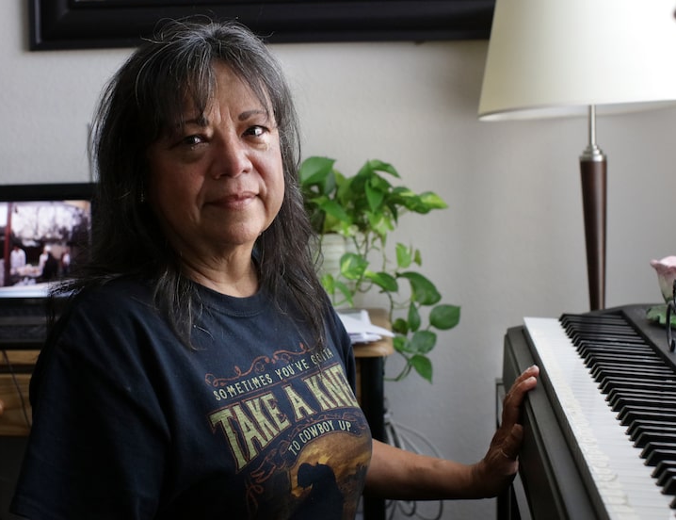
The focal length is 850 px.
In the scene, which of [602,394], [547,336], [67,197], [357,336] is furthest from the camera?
[67,197]

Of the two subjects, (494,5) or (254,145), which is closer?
(254,145)

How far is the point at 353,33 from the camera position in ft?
6.31

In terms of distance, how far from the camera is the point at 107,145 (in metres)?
1.04

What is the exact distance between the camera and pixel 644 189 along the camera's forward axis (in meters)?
1.92

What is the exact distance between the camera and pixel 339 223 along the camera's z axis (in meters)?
1.77

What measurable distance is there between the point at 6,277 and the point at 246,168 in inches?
41.1

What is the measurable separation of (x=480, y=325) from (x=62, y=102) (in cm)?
111

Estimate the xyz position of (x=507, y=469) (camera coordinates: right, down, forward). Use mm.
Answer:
(216, 268, 1093)

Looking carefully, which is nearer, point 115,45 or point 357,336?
point 357,336

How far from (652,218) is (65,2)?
143 cm

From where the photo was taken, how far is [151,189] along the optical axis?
1.06 meters

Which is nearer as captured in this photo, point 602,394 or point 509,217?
point 602,394

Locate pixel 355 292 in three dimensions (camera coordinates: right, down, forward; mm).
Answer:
(38, 70, 1853)

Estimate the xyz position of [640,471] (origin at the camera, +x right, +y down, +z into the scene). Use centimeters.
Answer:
(25, 18, 71)

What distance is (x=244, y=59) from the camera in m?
1.05

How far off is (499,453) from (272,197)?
43cm

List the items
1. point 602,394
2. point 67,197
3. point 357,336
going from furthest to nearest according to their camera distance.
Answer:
1. point 67,197
2. point 357,336
3. point 602,394

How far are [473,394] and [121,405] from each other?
49.5 inches

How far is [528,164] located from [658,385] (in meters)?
1.07

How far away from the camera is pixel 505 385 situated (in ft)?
4.31

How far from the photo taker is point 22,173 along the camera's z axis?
2.03 m

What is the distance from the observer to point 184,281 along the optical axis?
1032 millimetres
